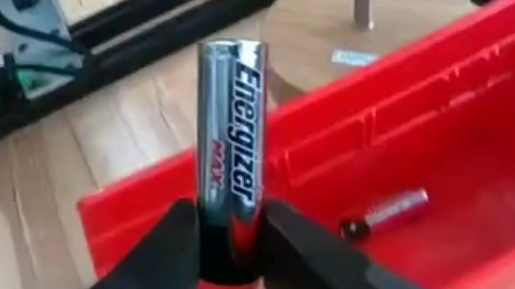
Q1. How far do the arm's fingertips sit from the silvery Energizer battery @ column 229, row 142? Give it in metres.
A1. 0.022 m

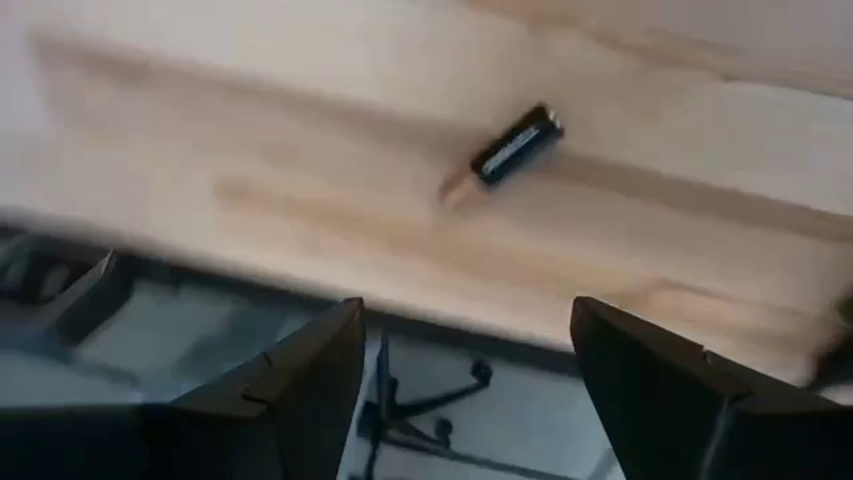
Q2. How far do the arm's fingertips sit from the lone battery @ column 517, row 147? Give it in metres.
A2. 0.072 m

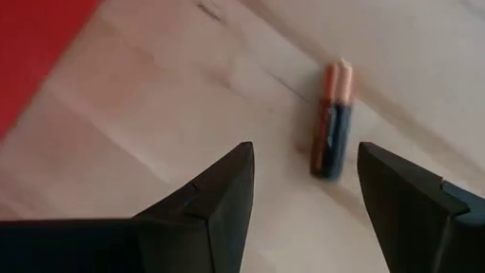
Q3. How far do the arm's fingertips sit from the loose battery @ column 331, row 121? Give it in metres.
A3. 0.024 m

